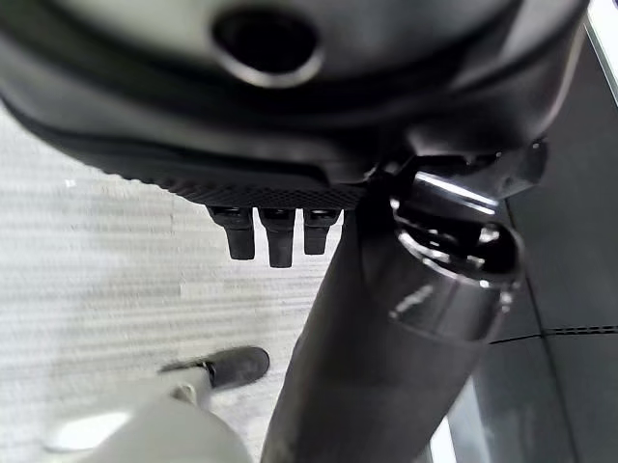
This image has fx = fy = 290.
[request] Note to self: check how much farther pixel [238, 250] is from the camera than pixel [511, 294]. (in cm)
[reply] 10.3 cm
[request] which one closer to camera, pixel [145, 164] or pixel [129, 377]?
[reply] Pixel [145, 164]
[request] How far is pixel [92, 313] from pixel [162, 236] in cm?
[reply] 16.6 cm
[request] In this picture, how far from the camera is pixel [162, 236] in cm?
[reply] 54.3 cm
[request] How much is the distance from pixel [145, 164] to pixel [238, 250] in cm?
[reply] 10.8 cm
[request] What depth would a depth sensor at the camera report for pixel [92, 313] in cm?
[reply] 48.8 cm
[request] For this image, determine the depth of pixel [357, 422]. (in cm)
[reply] 7.8 cm
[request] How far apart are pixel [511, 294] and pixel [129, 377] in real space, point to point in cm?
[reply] 59.1 cm
